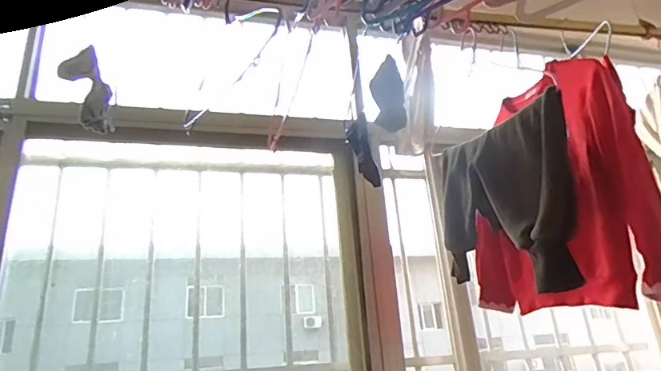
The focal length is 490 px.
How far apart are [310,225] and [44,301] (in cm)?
70.5

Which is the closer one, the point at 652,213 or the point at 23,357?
the point at 652,213

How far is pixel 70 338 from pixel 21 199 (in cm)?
37.4

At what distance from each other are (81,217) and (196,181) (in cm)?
31.6

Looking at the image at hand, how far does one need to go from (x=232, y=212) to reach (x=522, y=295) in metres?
0.805

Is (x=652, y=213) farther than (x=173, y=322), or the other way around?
(x=173, y=322)

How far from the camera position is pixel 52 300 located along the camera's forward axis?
117.1 cm

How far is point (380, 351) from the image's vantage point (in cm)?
121.5

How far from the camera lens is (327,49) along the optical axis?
1.560 metres

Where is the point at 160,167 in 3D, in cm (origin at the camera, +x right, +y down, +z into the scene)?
(-47.6, -5.0, 135.9)

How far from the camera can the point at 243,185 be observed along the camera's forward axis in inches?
55.94

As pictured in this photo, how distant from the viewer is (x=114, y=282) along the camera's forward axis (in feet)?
4.075

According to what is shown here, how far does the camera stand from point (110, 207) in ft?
4.403

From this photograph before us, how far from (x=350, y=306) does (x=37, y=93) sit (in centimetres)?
97.9

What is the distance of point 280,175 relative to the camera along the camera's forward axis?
1460 millimetres

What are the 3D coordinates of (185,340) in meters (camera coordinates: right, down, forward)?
(-0.367, 0.392, 1.227)

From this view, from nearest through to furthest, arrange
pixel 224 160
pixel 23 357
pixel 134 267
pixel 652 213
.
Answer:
pixel 652 213
pixel 23 357
pixel 134 267
pixel 224 160

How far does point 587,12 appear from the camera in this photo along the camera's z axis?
6.505 feet

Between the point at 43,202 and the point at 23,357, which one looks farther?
the point at 43,202

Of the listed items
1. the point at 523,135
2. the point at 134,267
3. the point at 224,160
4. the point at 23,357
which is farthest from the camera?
the point at 224,160

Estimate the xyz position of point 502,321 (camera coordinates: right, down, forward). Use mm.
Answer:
(521, 410, 1465)

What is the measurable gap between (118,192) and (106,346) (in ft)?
1.357

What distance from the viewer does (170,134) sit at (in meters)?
1.251
